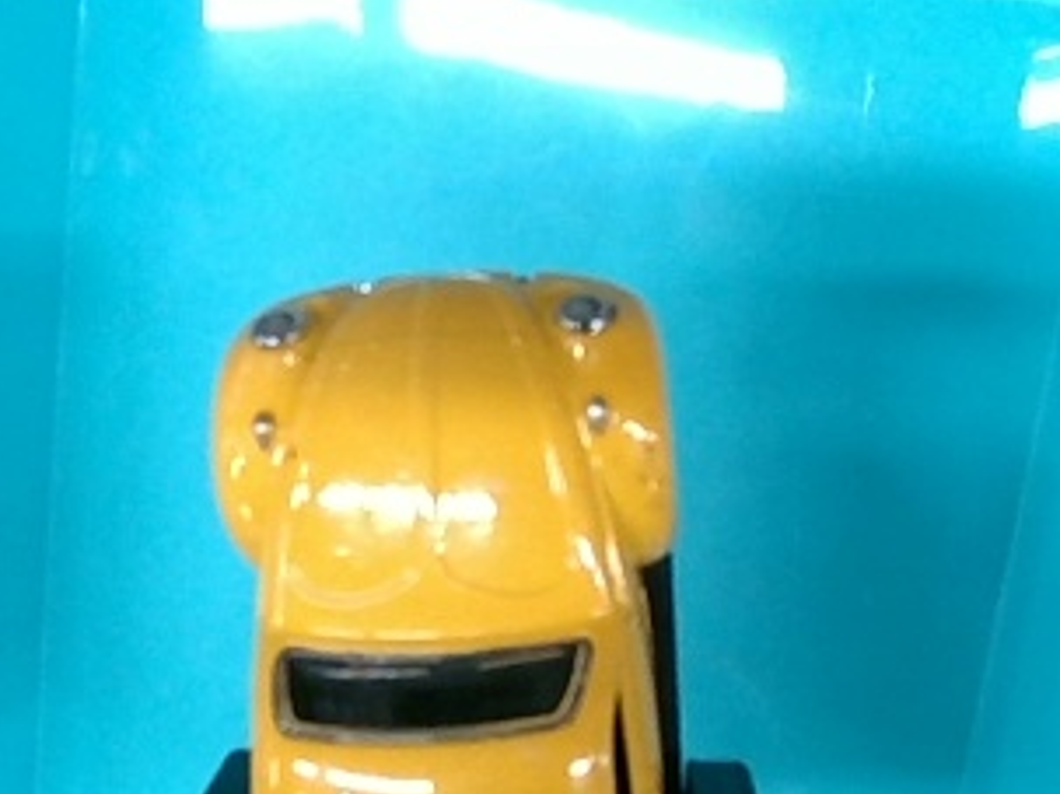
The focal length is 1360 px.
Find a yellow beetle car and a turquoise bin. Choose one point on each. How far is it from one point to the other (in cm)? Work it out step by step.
Yellow beetle car: at (446, 484), depth ≈ 12.3 cm
Turquoise bin: at (967, 124), depth ≈ 28.3 cm
Difference in the image plane ≈ 11.2 cm
Depth difference = 28.3 − 12.3 = 16.0 cm
Straight-line distance = √(difference in the image plane² + depth difference²) = √(11.2² + 16.0²) = 19.5 cm
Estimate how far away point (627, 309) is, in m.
0.134
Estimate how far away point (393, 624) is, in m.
0.123
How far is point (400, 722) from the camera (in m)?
0.123
